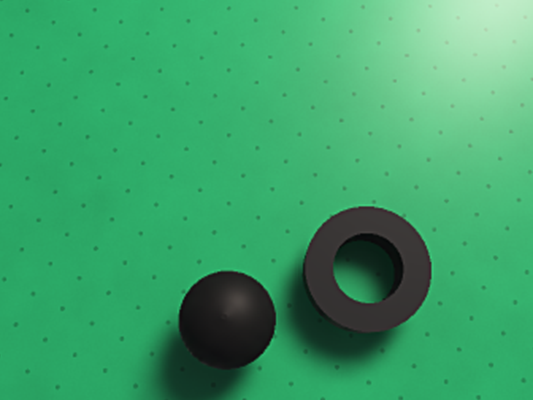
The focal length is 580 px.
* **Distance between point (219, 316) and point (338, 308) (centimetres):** 6
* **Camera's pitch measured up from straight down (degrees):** 15
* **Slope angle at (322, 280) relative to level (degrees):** 0
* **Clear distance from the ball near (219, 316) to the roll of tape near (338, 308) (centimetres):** 2
